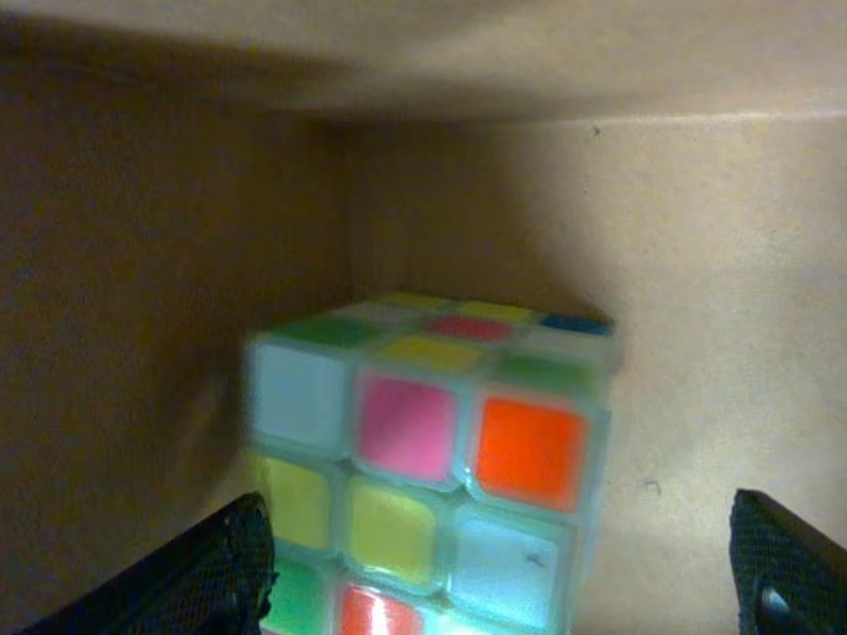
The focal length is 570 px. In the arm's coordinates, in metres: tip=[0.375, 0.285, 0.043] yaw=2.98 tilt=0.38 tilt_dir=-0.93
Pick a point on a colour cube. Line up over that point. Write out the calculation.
Colour cube: pixel (431, 415)
Where the gripper would land: (486, 524)
Error right in the image ≈ -0.009 m
Error up in the image ≈ 0.018 m
Image right, in the arm's axes = (cos(yaw), sin(yaw)) = (cos(2.98), sin(2.98)) = (-0.987, 0.161)
Image up, in the arm's axes = (-sin(yaw), cos(yaw)) = (-0.161, -0.987)
Move = error right × image right + error up × image up = -0.009 × (-0.987, 0.161) + 0.018 × (-0.161, -0.987) = (0.006, -0.019) m
Target = tip + move = (0.375, 0.285) + (0.006, -0.019) = (0.381, 0.266) m
Length of the move = √(0.006² + (-0.019)²) = 0.01992 m
Lined up before moving (within 0.02 m)? 0.01992 < 0.02, so yes
